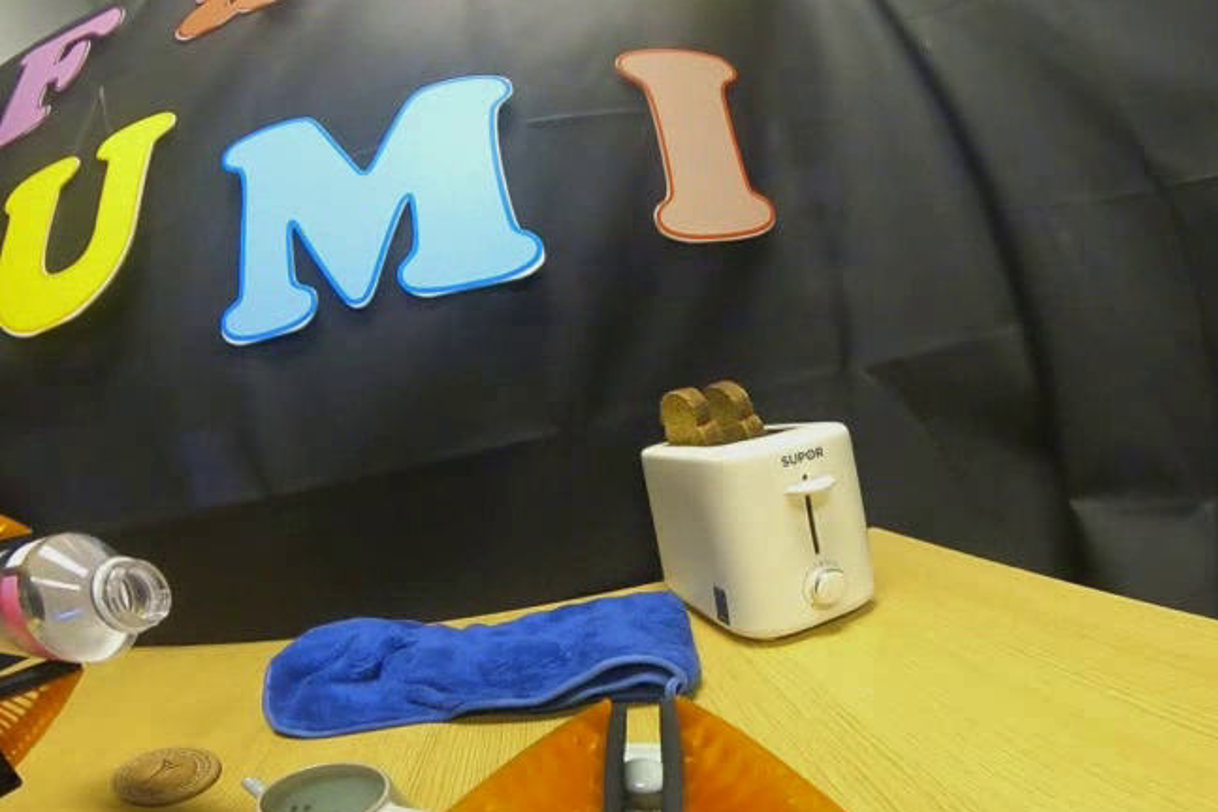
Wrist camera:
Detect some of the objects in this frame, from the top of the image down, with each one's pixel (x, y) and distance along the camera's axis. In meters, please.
1. colorful letter cutout: [439, 161]; 0.593 m
2. colorful letter cutout: [710, 196]; 0.673 m
3. white toaster: [765, 535]; 0.405 m
4. blue towel: [360, 675]; 0.402 m

